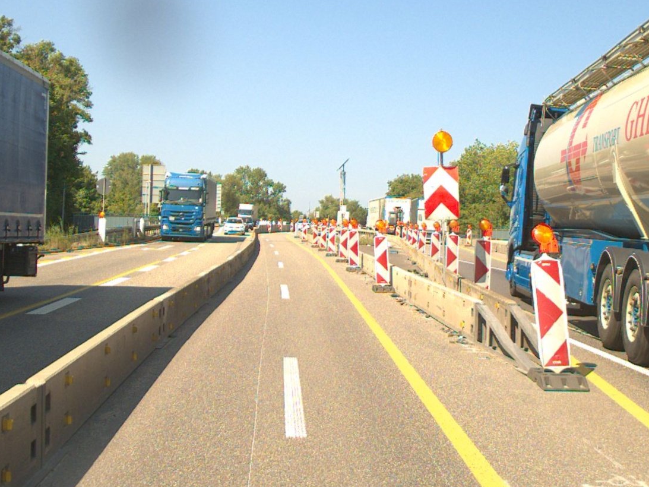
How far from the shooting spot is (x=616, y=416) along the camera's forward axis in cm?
783

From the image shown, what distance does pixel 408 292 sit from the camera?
1876 centimetres

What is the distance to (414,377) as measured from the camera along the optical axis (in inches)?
379

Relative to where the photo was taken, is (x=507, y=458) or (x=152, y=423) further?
(x=152, y=423)

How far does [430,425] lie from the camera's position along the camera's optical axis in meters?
7.36

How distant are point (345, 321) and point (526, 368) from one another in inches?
205

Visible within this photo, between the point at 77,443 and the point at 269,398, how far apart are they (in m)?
2.21

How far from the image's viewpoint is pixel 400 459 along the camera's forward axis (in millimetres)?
6259

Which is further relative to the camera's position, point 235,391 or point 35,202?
point 35,202

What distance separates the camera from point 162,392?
8591mm

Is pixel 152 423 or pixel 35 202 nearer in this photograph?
pixel 152 423

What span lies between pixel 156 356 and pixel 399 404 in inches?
141

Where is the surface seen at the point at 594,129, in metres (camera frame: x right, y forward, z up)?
(3.75, 13.34, 1.51)

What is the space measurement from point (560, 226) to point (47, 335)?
10176 millimetres

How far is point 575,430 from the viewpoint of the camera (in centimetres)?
717

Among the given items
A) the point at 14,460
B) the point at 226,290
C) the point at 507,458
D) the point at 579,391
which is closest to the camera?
the point at 14,460

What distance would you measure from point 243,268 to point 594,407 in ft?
71.6

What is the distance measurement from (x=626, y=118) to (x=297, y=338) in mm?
4869

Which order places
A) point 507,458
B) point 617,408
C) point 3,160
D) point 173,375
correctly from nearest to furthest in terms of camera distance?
point 507,458, point 617,408, point 173,375, point 3,160

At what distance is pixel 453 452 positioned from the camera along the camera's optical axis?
6.52 metres

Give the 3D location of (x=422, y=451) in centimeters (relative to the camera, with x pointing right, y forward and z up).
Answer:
(66, 656, -134)

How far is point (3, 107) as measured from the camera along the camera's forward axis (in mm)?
15416

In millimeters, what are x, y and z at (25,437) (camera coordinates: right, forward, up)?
(-1639, 5266, -1011)
